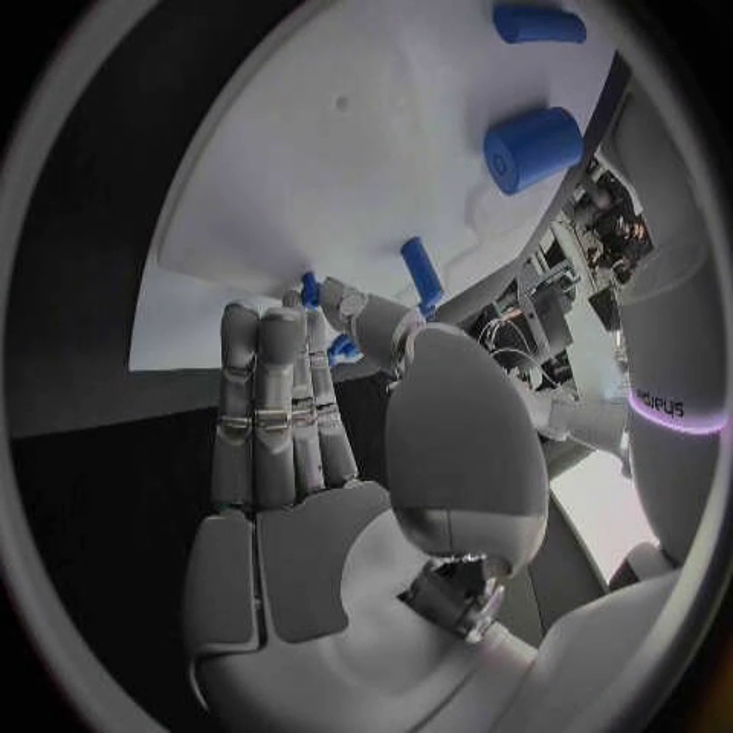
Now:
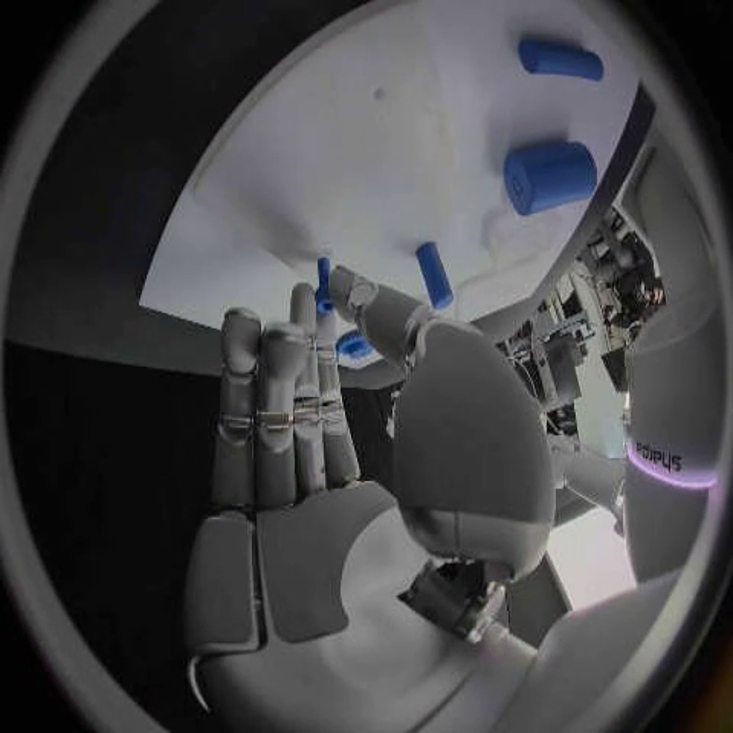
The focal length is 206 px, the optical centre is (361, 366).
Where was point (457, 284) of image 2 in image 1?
[443, 266]
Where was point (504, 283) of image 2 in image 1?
[489, 254]
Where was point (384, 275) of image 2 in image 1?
[371, 282]
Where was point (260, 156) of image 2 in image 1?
[224, 194]
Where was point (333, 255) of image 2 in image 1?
[317, 271]
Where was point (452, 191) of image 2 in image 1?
[433, 181]
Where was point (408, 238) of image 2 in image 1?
[392, 238]
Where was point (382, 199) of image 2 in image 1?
[362, 205]
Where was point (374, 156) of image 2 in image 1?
[350, 164]
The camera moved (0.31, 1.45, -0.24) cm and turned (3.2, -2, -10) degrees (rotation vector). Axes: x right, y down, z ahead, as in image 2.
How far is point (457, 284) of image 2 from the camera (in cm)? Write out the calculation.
Same point in image 1: (443, 266)
Lens distortion: too large to triangulate
Depth by eye: about 21.8 cm
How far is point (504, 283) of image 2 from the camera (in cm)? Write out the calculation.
Same point in image 1: (489, 254)
Lens distortion: too large to triangulate
Depth by eye: about 22.6 cm
